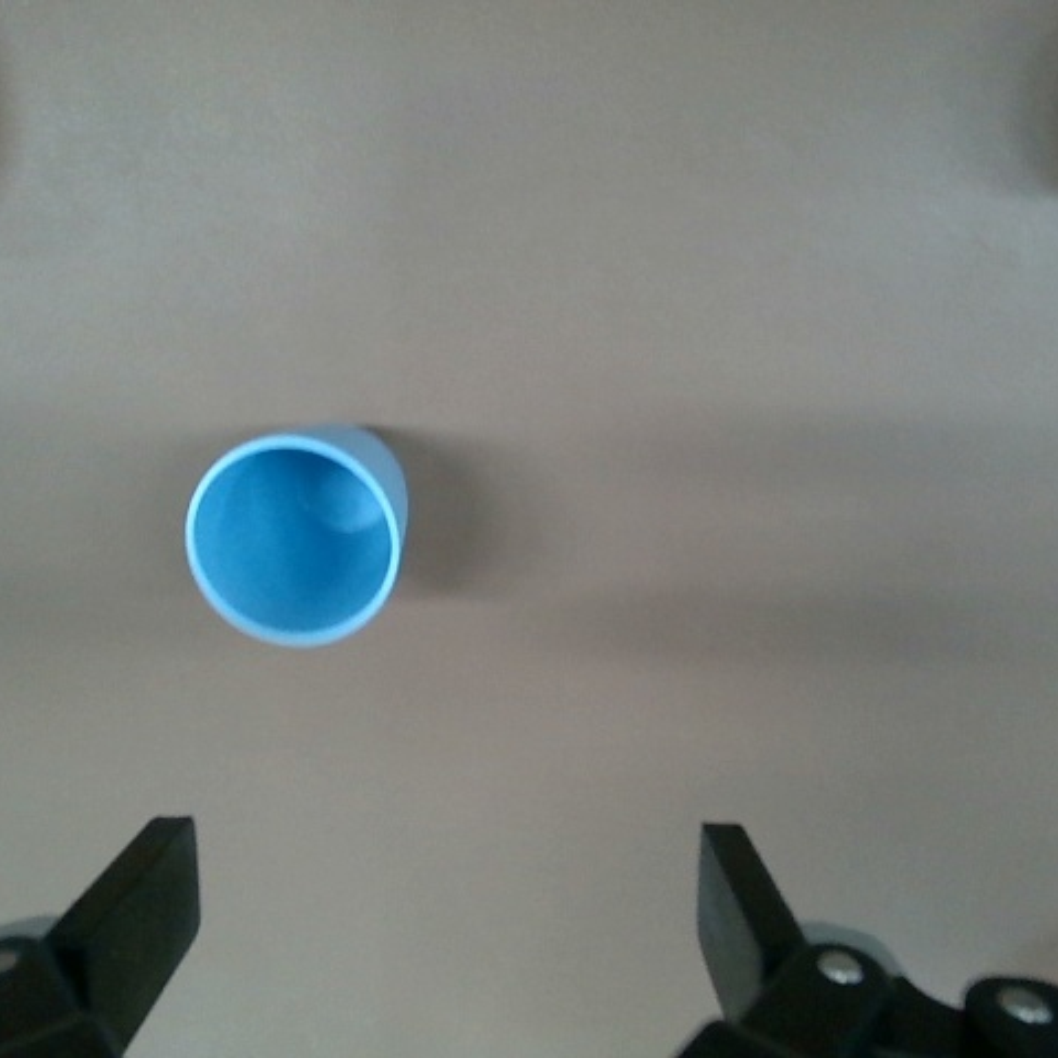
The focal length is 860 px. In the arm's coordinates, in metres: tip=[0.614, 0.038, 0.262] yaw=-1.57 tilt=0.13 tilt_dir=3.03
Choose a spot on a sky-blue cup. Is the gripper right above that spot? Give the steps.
Sky-blue cup: at (298, 519)
Spot straight below the gripper: (492, 522)
Offset right in the image ≈ -0.092 m
Offset up in the image ≈ 0.006 m
Image right, in the arm's axes = (cos(yaw), sin(yaw)) = (cos(-1.57), sin(-1.57)) = (0.001, -1.000)
Image up, in the arm's axes = (-sin(yaw), cos(yaw)) = (1.000, 0.001)
Move = offset right × image right + offset up × image up = -0.092 × (0.001, -1.000) + 0.006 × (1.000, 0.001) = (0.006, 0.092) m
Target = tip + move = (0.614, 0.038) + (0.006, 0.092) = (0.620, 0.130) m
Distance to move = √(0.006² + 0.092²) = 0.092 m
Lined up (within 0.02 m)? 0.092 ≥ 0.02, so no
